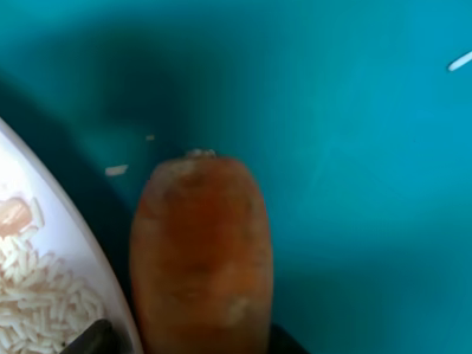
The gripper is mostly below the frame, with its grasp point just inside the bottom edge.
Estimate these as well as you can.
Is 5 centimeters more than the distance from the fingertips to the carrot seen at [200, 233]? yes
